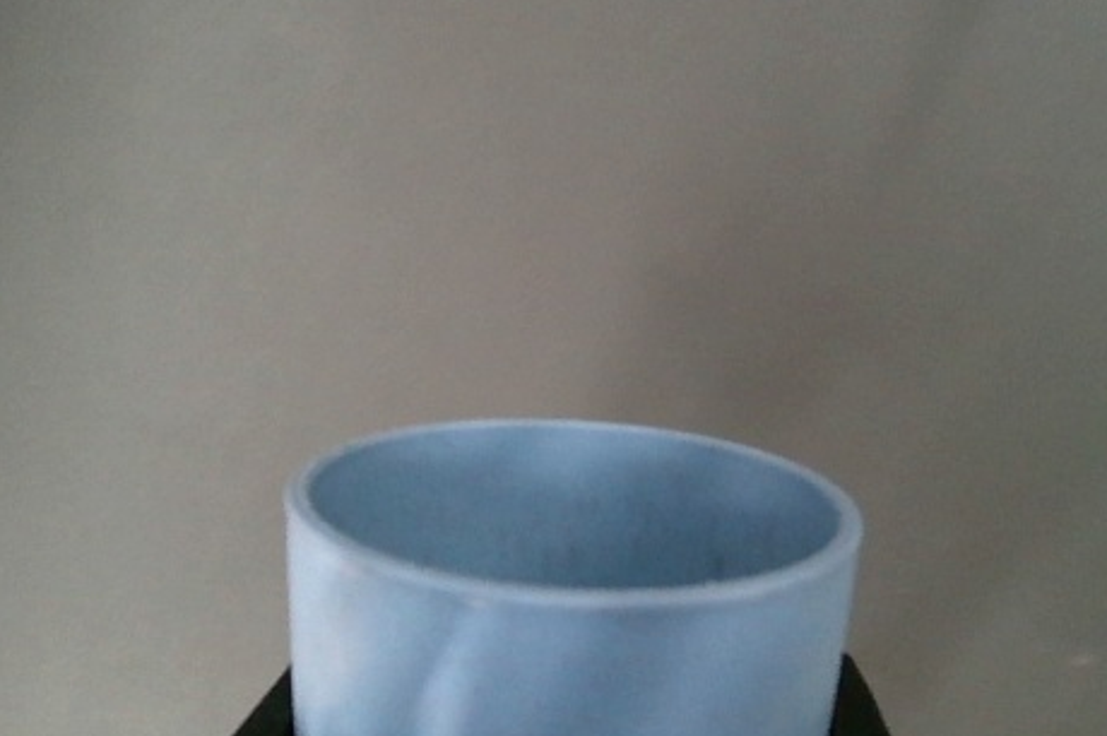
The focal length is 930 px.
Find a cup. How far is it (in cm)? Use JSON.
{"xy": [569, 626], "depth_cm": 9.9}
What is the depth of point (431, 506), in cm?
16.6
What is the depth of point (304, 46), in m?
0.466
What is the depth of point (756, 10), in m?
0.464
